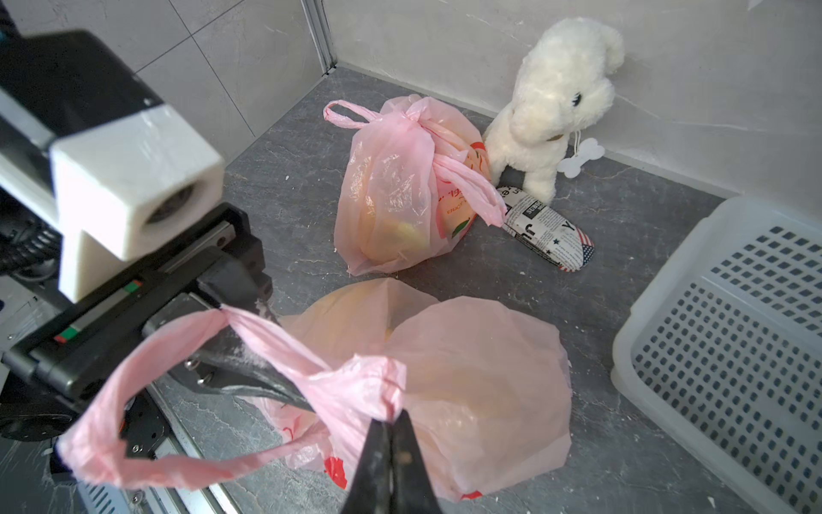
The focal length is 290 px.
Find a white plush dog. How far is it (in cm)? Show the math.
Position in the image: (555, 102)
Edge pixels: (514, 85), (590, 125)
Size in the image = sqrt((590 - 514)^2 + (125 - 85)^2) = 86 px
True size ≈ 10.0 cm
Distance from the camera = focal length * true size / size in the image = 290 * 10.0 / 86 = 33.7 cm
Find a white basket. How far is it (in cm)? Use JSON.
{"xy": [733, 333], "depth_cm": 34.5}
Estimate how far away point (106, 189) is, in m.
0.064
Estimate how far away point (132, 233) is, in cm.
7.1
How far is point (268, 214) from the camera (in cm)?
54.2
